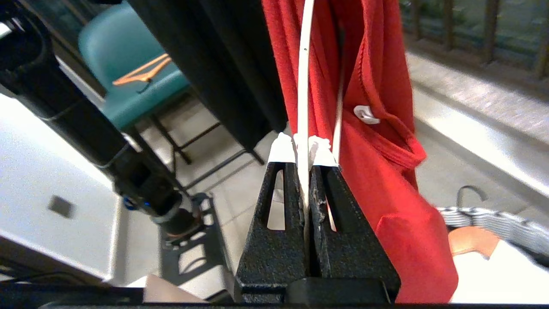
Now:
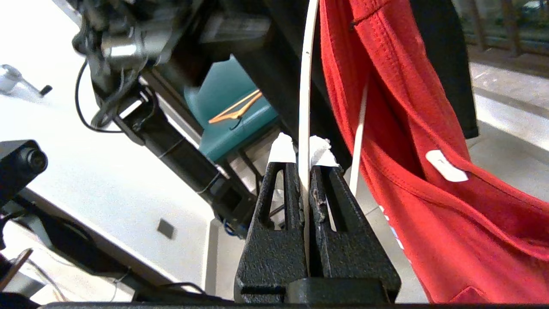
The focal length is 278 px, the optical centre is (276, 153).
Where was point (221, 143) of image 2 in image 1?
[128, 107]
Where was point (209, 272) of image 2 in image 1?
[118, 253]
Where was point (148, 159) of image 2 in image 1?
[34, 125]
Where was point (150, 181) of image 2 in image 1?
[37, 152]
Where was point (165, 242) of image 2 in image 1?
[60, 222]
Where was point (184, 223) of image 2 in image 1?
[86, 199]
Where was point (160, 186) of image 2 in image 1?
[52, 158]
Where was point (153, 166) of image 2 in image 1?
[42, 133]
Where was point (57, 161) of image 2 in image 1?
out of view
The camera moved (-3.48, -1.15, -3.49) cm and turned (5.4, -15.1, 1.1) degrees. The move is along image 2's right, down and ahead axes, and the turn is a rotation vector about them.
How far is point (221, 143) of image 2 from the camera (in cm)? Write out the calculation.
In image 1: (128, 107)
Lens distortion: small
With the camera's turn undone = (128, 107) rotated by (-5.4, 15.1, -1.1) degrees = (213, 139)
Disparity in x = 213 − 221 = -8 px, too small to triangulate
Estimated depth ≈ 114.6 cm
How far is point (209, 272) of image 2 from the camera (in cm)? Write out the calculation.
In image 1: (118, 253)
Lens distortion: small
With the camera's turn undone = (118, 253) rotated by (-5.4, 15.1, -1.1) degrees = (202, 274)
Disparity in x = 202 − 209 = -7 px, too small to triangulate
Estimated depth ≈ 144.9 cm
